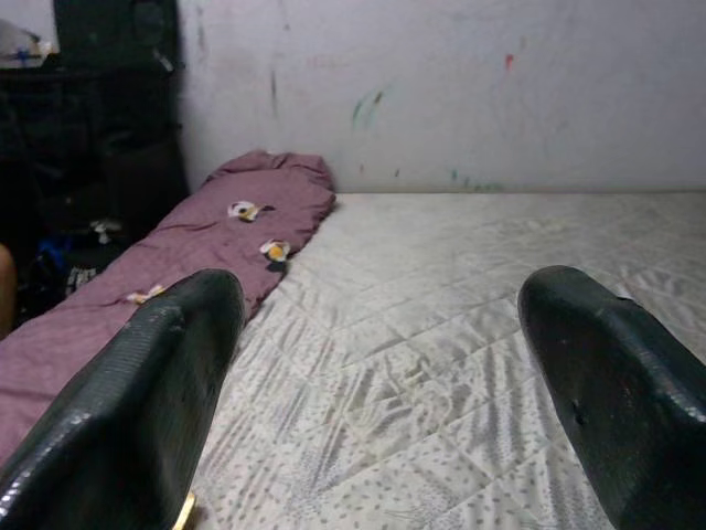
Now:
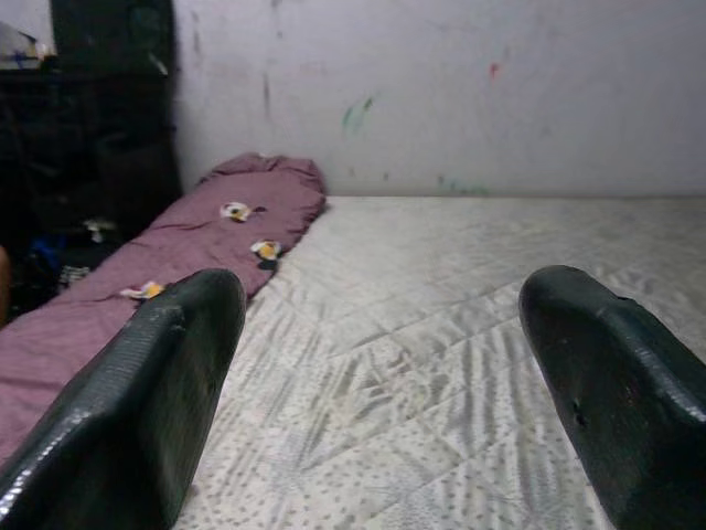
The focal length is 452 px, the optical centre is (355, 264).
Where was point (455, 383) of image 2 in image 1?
[477, 394]
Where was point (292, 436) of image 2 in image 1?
[307, 453]
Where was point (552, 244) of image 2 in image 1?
[573, 243]
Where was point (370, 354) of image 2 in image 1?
[386, 363]
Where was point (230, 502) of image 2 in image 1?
[242, 527]
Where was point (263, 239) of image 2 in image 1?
[272, 239]
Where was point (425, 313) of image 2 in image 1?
[442, 317]
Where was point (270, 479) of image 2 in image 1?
[285, 501]
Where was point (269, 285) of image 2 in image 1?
[279, 288]
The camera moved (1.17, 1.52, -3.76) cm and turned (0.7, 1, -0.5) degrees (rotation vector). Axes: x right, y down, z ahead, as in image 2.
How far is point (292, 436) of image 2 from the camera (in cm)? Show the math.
In image 1: (307, 453)
Lens distortion: small
Without the rotation = (307, 453) rotated by (-0.7, -1, 0.5) degrees = (297, 459)
Parallax in y = 459 − 436 = 23 px
Pixels from centre = 459 − 264 = 195 px
Depth = (focal length × move down − pixels from centre × move ahead) / parallax = (452 × 1.52 − 195 × (-3.76)) / 23 = (687.04 − (-733.2)) / 23 = 1420.24 / 23 = 61.7 cm
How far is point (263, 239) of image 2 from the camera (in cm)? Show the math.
In image 1: (272, 239)
Lens distortion: small
Without the rotation = (272, 239) rotated by (-0.7, -1, 0.5) degrees = (264, 244)
Parallax in y = 244 − 239 = 5 px, too small to triangulate
Depth ≈ 116.3 cm
